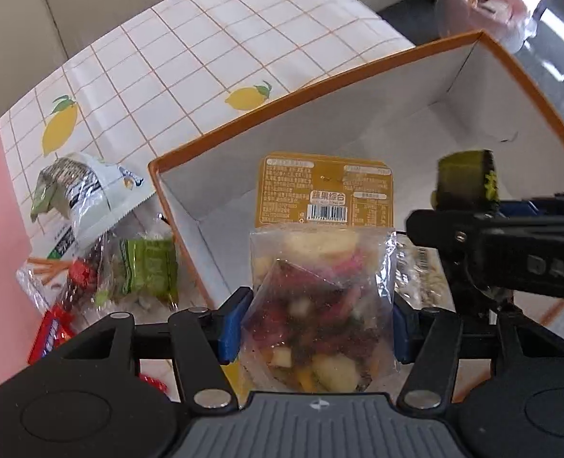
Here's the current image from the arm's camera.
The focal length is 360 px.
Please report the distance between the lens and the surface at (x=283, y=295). 13.4cm
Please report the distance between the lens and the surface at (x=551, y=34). 115.4cm
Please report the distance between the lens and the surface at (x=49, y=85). 36.9cm
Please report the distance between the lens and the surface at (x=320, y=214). 16.1cm
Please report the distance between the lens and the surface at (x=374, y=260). 13.4cm
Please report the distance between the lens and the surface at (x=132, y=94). 35.6cm
